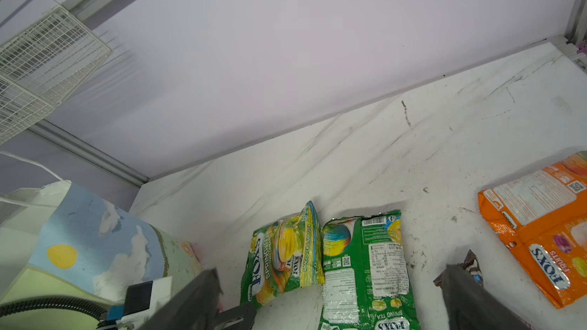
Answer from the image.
(1) Advancing 0.098 m: do the gripper fingertips stop short of the paper bag located at <96, 243>?
(A) Yes
(B) No
Solution: A
(2) In the picture, is the paper bag located at <96, 243> further left or further right than the orange packet located at <579, 224>?
(A) right
(B) left
Solution: B
